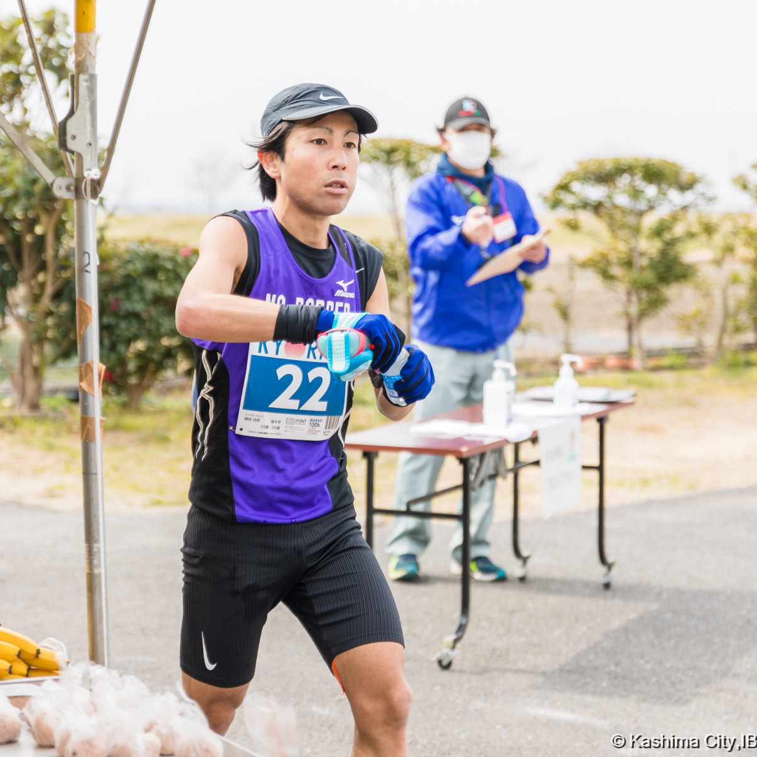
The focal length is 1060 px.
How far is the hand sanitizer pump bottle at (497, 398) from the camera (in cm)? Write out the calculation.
Endpoints: (502, 360), (494, 428)
Physical span ≈ 33.4 cm
Span in the image = √((502 − 494)² + (428 − 360)²) = 68 px
Depth = focal length × physical span ÷ span in the image = 1060 × 33.4 ÷ 68 = 520.6 cm
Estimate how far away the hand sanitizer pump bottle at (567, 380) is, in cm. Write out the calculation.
Endpoints: (568, 353), (564, 408)
Physical span ≈ 30.5 cm
Span in the image = √((568 − 564)² + (408 − 353)²) = 55 px
Depth = focal length × physical span ÷ span in the image = 1060 × 30.5 ÷ 55 = 587.8 cm
